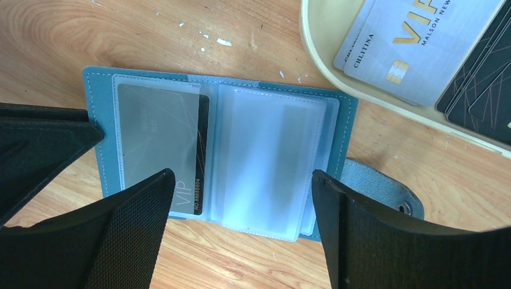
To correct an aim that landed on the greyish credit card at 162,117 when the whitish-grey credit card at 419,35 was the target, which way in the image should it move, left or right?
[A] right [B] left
[A] right
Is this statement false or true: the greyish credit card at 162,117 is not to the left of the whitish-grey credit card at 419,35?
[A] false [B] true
[A] false
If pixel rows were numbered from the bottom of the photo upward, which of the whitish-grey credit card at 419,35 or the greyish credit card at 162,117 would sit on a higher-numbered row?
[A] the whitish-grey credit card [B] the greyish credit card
[A] the whitish-grey credit card
